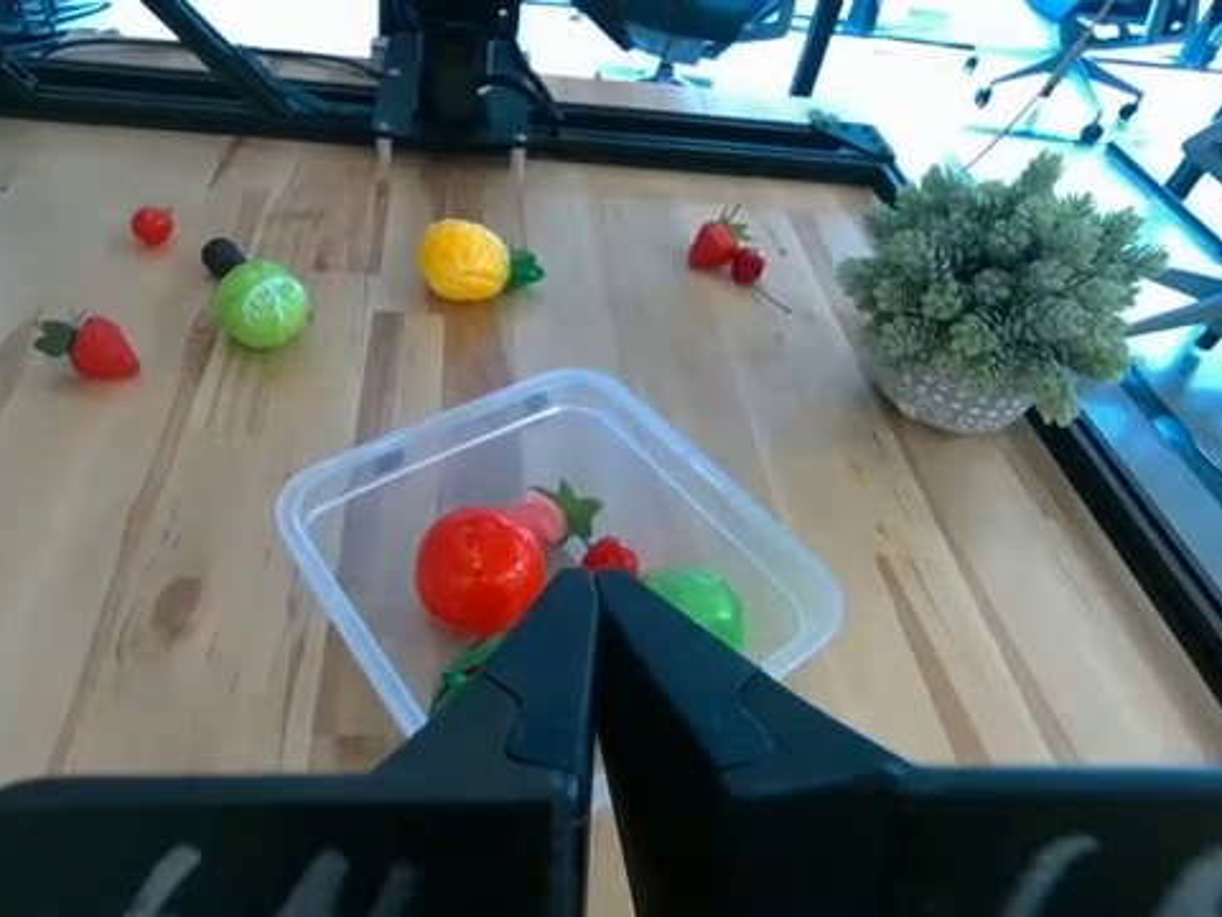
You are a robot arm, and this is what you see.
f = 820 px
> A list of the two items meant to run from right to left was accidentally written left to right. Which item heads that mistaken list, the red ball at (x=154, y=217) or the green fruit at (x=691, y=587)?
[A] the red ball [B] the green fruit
[A]
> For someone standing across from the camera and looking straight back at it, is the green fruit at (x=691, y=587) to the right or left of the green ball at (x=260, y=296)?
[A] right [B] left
[B]
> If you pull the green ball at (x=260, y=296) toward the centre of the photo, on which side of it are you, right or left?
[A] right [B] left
[A]
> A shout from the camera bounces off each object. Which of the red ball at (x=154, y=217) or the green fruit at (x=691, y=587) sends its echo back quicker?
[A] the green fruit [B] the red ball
[A]
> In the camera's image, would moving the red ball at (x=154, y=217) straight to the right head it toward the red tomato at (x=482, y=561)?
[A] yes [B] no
[A]
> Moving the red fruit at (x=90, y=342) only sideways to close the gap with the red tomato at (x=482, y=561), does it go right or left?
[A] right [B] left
[A]
